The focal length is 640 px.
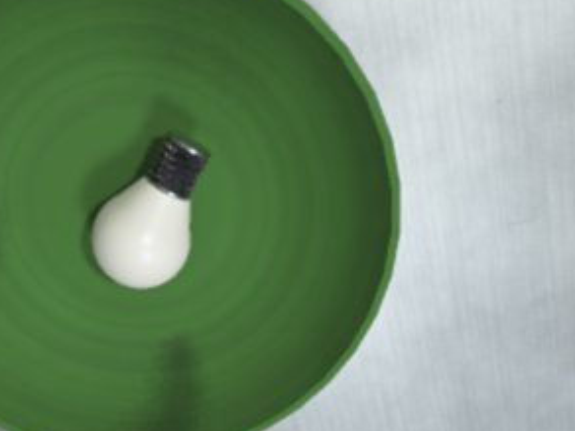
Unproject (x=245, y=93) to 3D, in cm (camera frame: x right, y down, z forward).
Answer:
(-1.5, -4.0, 22.4)

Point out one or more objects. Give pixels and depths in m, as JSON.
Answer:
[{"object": "bulb", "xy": [150, 217], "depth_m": 0.207}, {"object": "bowl", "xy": [67, 128], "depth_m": 0.224}]

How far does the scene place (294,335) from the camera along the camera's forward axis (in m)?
0.241

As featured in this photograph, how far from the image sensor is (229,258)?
247 millimetres

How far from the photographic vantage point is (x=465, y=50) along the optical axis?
241mm

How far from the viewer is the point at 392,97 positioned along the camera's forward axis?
0.794ft

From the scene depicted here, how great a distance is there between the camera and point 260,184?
240 millimetres

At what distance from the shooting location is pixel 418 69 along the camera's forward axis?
9.47 inches

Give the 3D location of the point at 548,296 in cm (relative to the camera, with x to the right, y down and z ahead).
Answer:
(10.5, 3.5, 27.6)

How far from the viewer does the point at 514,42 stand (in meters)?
0.243

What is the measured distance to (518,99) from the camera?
0.249m
